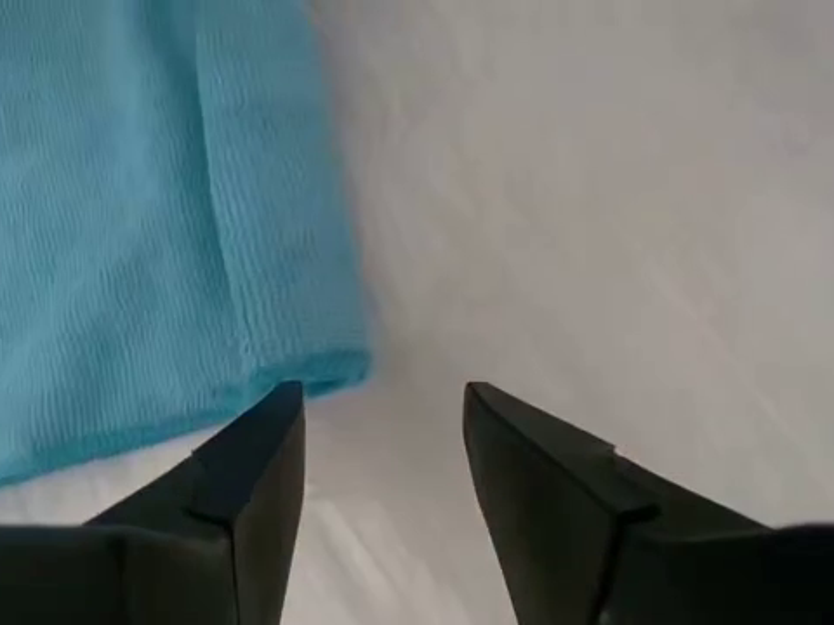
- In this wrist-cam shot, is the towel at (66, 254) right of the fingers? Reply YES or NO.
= NO
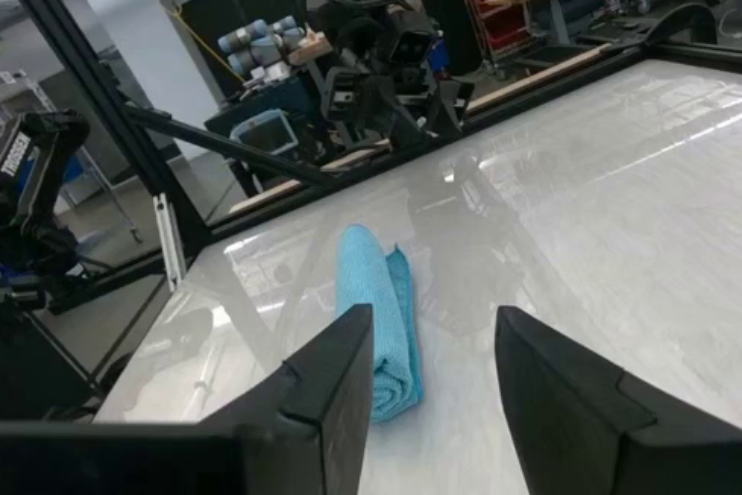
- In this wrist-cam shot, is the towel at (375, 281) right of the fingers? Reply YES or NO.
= NO
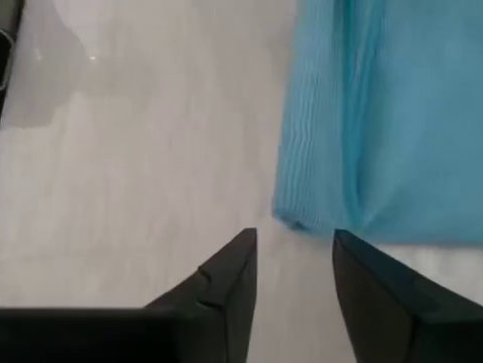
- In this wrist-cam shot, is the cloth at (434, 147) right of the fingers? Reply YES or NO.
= YES
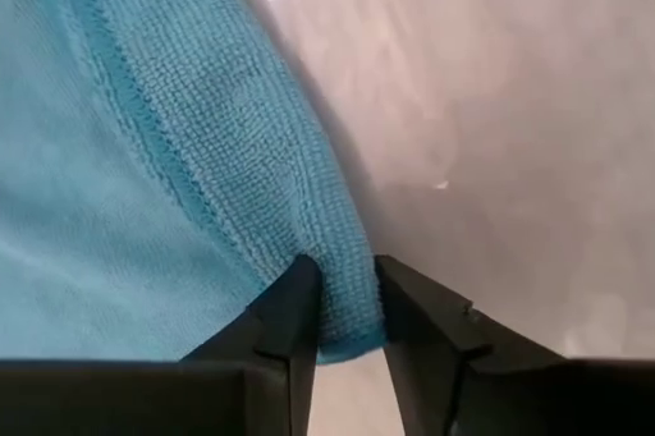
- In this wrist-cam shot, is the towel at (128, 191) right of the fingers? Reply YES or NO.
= NO
